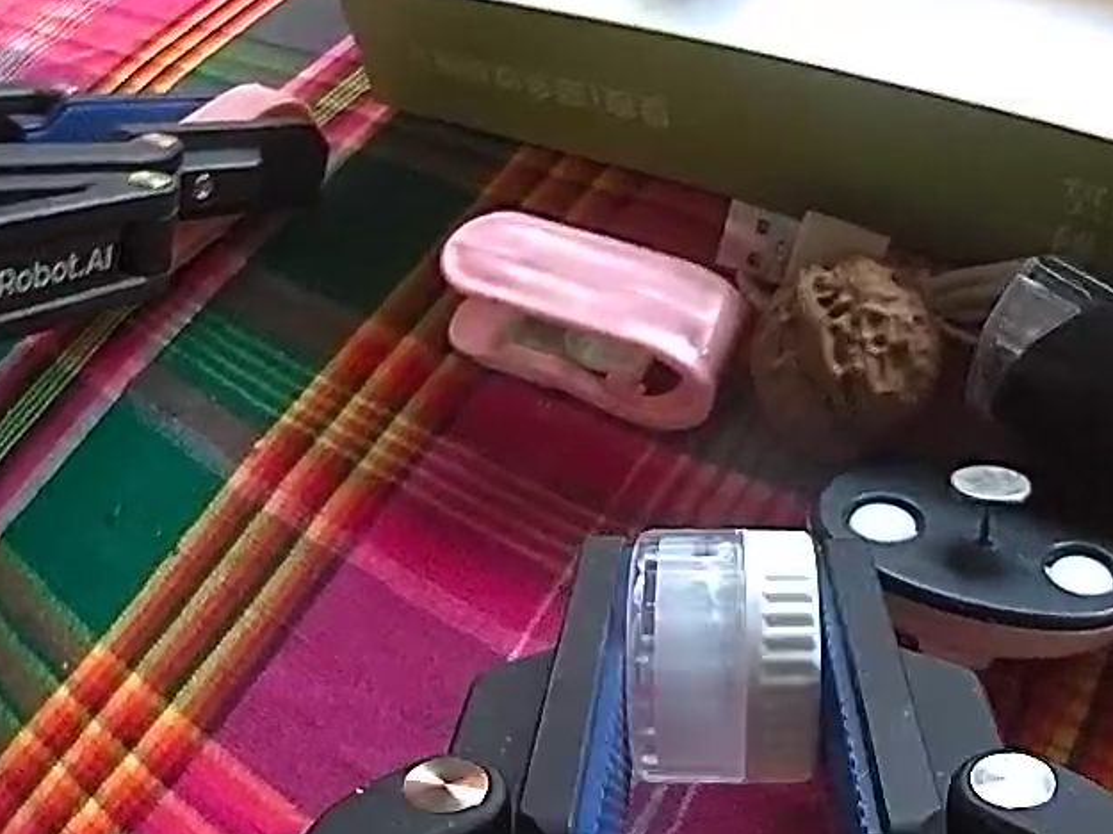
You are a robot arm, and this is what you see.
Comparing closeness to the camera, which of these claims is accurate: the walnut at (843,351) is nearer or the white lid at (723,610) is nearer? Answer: the white lid is nearer
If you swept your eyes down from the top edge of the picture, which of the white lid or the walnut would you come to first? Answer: the walnut
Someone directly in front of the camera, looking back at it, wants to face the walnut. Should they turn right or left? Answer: left
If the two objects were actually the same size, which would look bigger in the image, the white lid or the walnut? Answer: the white lid
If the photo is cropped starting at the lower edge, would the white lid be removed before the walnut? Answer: yes
